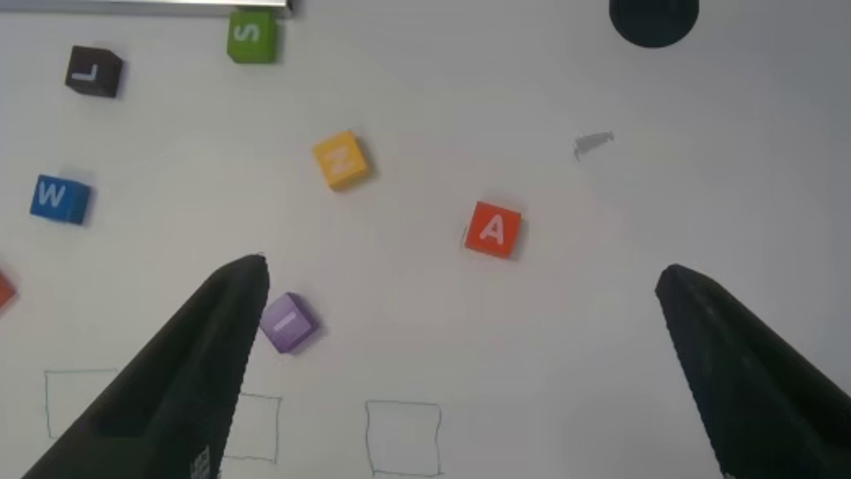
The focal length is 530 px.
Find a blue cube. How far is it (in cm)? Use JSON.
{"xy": [62, 195], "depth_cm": 36.9}
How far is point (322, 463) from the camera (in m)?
0.356
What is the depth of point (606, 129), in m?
0.356
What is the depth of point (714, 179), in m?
0.348
